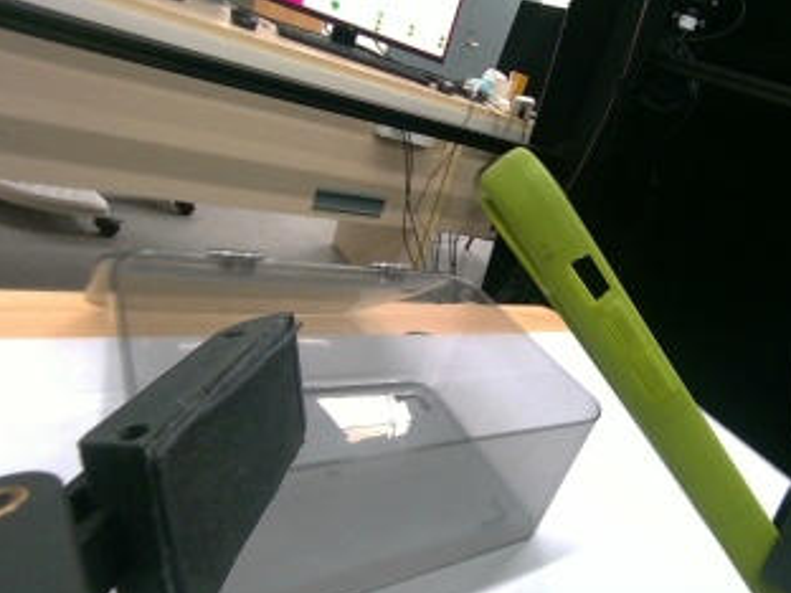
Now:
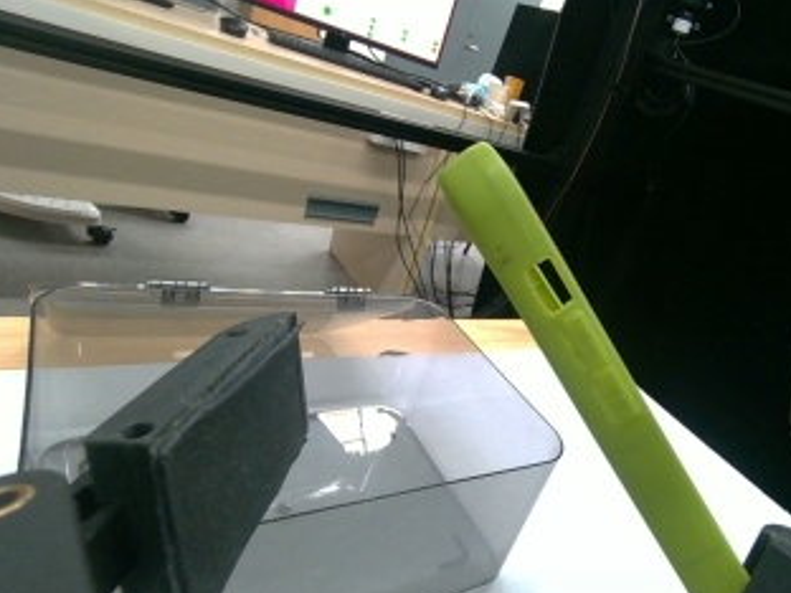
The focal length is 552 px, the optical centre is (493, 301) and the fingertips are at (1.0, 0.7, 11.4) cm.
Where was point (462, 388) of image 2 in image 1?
[495, 364]
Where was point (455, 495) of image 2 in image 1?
[490, 461]
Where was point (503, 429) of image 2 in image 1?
[539, 397]
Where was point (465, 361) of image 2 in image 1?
[497, 339]
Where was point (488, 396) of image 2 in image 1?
[522, 369]
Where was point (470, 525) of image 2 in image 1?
[506, 489]
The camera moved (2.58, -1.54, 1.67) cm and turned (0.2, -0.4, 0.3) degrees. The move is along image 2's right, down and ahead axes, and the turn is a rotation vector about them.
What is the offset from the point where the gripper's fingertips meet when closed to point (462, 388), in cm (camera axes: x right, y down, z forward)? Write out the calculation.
Same point in image 1: (495, 364)
Lens distortion: small
With the camera's turn undone = (495, 364) rotated by (-0.2, 0.4, -0.3) degrees = (499, 366)
Disparity in x = 499 − 462 = 37 px
Pixels from centre = 499 − 493 = 6 px
Depth = (focal length × move right − pixels from centre × move ahead) / disparity = (552 × 2.58 − 6 × 1.67) / 37 = (1424.16 − 10.02) / 37 = 1414.14 / 37 = 38.2 cm
Right of the camera = (x − centre x) × depth / focal length = (462 − 493) × 38.2 / 552 = -2.1 cm
Down from the camera = (y − centre y) × depth / focal length = (388 − 301) × 38.2 / 552 = 6.0 cm
From the fingertips = (right, down, depth) − fingertips = (-2.1, 6.0, 38.2) − (1.0, 0.7, 11.4) = (-3.1, 5.3, 26.8) cm
Between the fingers? no
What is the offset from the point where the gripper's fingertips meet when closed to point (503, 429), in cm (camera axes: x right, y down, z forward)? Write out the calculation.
Same point in image 1: (539, 397)
Lens distortion: small
With the camera's turn undone = (539, 397) rotated by (-0.2, 0.4, -0.3) degrees = (543, 399)
Disparity in x = 543 − 503 = 40 px
Pixels from centre = 543 − 493 = 50 px
Depth = (focal length × move right − pixels from centre × move ahead) / disparity = (552 × 2.58 − 50 × 1.67) / 40 = (1424.16 − 83.5) / 40 = 1340.66 / 40 = 33.5 cm
Right of the camera = (x − centre x) × depth / focal length = (503 − 493) × 33.5 / 552 = 0.6 cm
Down from the camera = (y − centre y) × depth / focal length = (429 − 301) × 33.5 / 552 = 7.8 cm
From the fingertips = (right, down, depth) − fingertips = (0.6, 7.8, 33.5) − (1.0, 0.7, 11.4) = (-0.4, 7.1, 22.1) cm
Between the fingers? no
